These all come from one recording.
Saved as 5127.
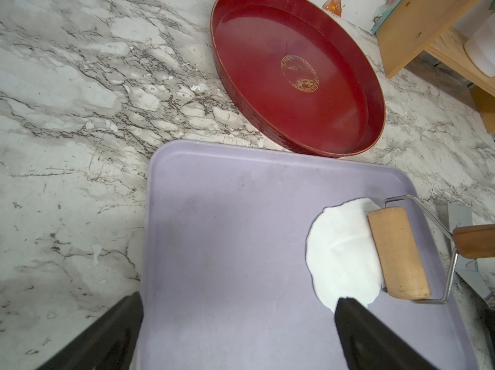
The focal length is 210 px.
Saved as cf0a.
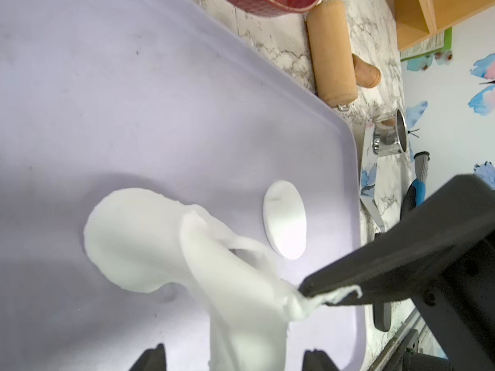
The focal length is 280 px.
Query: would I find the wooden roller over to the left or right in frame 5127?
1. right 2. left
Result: 1
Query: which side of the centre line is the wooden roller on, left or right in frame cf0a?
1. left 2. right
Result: 2
